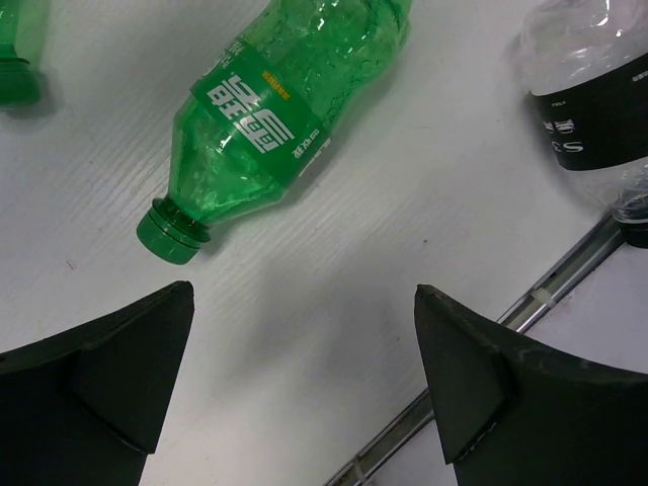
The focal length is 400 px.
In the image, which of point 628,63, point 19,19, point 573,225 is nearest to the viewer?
point 628,63

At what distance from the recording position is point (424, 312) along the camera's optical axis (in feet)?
0.442

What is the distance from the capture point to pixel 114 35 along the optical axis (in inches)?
8.00

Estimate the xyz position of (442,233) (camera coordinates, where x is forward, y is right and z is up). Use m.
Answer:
(0.229, 0.073, 0.008)

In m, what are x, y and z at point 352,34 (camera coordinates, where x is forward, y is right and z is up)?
(0.164, 0.015, 0.088)

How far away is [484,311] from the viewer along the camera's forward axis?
9.39 inches

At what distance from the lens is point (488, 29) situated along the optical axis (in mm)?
214

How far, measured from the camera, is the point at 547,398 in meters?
0.062

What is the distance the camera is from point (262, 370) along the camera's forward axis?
0.236 metres

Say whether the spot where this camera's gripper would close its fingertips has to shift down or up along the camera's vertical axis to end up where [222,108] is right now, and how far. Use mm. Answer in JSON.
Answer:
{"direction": "up", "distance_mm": 72}

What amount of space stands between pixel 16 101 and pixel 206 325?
0.478 ft

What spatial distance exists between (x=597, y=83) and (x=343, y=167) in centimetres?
12.0

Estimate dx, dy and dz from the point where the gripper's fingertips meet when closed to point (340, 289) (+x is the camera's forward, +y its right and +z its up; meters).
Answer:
(0.082, 0.019, -0.008)

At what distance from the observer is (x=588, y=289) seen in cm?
23.6

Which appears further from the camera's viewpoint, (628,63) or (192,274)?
(192,274)

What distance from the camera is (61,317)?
22.4 centimetres

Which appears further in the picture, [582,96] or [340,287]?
[340,287]

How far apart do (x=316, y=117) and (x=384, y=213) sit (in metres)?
0.079

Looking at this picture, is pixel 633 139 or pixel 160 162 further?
pixel 160 162

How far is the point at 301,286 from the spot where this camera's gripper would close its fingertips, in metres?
0.080

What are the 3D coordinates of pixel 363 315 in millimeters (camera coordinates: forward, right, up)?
(234, 28, -40)

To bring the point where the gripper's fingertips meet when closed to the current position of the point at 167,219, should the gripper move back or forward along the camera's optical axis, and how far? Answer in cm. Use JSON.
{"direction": "forward", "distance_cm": 3.0}

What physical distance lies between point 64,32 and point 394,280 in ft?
0.721

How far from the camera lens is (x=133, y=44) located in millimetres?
204

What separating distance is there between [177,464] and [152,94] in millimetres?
216

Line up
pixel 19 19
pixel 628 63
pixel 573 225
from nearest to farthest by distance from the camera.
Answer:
pixel 628 63, pixel 19 19, pixel 573 225

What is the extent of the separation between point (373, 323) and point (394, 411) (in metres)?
0.059
